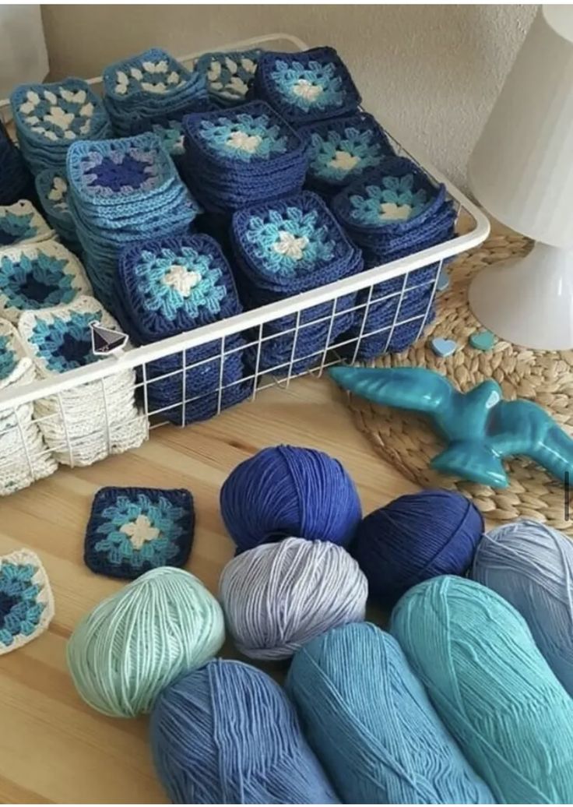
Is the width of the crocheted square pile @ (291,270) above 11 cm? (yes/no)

no

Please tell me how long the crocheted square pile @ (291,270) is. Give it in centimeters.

Estimated 11.8 cm.

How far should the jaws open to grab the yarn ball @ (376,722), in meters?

I'd say 0.073 m.

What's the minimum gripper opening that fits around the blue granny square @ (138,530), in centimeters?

Just about 7.5 cm.

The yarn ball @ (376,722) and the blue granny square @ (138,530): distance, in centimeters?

I get 22.9 cm.

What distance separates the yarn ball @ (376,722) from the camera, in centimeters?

About 85.9 cm.

